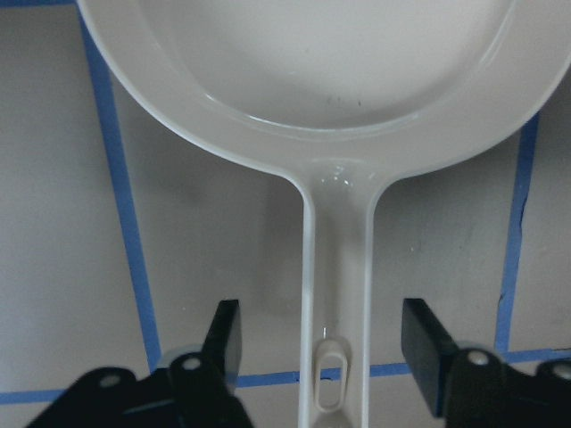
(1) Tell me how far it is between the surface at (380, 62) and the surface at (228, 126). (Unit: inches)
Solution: ~3.5 inches.
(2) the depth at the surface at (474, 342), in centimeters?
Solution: ~28.9 centimeters.
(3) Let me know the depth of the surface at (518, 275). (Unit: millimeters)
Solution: ~275 millimeters.
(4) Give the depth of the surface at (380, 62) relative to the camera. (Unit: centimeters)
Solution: ~22.3 centimeters.
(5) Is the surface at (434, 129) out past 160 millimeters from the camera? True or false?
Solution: True.
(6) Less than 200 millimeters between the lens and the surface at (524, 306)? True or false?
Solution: False.
